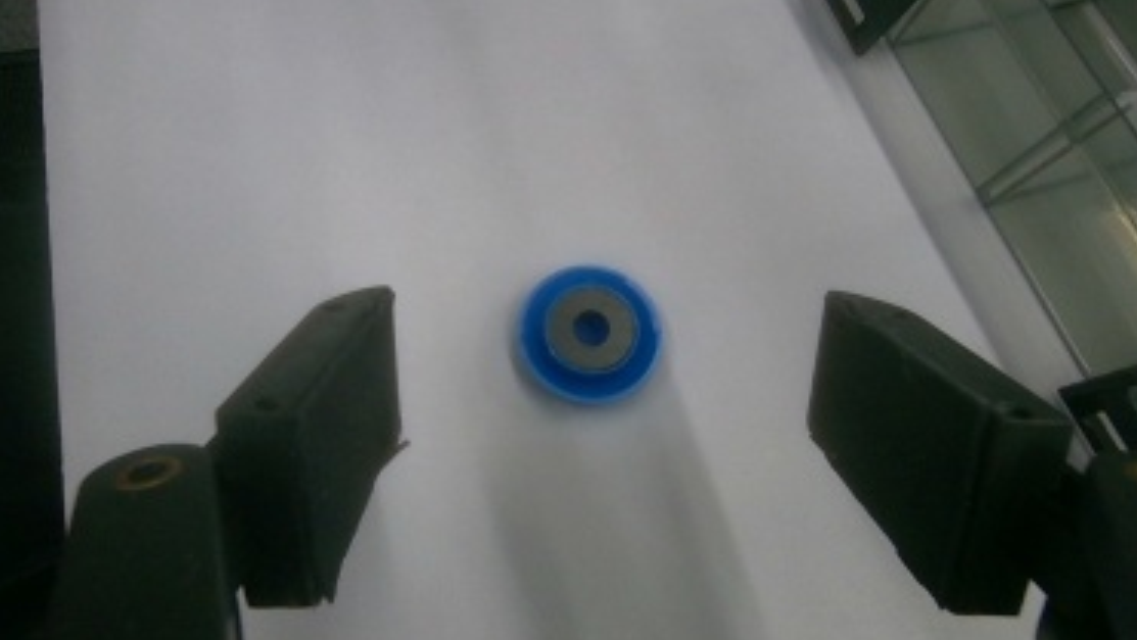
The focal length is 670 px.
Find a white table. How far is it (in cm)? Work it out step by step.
Pixel: (357, 102)
Edges: (53, 284), (957, 284)
Apparent size = 957 - 53 = 904 px
Actual size: about 19.8 cm
Depth = focal length * actual size / apparent size = 670 * 19.8 / 904 = 14.7 cm
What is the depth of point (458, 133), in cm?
15.8
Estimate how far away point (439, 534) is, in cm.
12.7
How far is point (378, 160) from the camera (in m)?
0.154
